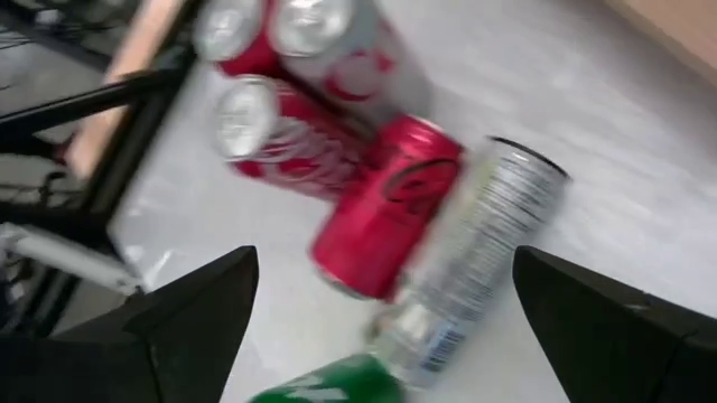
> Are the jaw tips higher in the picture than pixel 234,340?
Yes.
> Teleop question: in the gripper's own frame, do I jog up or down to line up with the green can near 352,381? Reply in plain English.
In the end effector's frame, the vertical direction toward the green can near 352,381 is down.
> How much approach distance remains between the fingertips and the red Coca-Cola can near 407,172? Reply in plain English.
Along the tool axis, the red Coca-Cola can near 407,172 sits beyond the tool tip by 0.119 metres.
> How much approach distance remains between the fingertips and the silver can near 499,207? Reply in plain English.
Only counting the approach direction, the silver can near 499,207 is forward of the fingertip plane by 0.091 metres.
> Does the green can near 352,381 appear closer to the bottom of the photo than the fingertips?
Yes.
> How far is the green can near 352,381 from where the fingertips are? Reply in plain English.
Measured from the fingertips, the green can near 352,381 is 0.143 metres away.
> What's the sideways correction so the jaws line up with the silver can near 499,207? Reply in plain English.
Relative to the jaws, the side-to-side position of the silver can near 499,207 is 0.068 metres to the right.
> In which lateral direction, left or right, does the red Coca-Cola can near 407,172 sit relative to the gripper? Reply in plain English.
To reach the red Coca-Cola can near 407,172, the hand has to go right.
